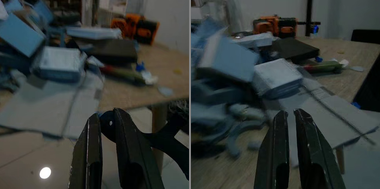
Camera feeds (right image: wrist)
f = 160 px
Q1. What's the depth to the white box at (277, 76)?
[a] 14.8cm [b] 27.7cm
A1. [b]

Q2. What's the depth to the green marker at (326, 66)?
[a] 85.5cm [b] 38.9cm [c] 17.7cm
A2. [b]

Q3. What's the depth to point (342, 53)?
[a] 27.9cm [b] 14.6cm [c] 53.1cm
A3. [c]

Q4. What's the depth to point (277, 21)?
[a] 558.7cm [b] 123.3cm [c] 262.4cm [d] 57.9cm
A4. [d]

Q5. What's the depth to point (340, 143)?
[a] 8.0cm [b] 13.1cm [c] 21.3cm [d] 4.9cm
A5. [c]

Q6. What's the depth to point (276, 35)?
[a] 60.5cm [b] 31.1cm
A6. [a]

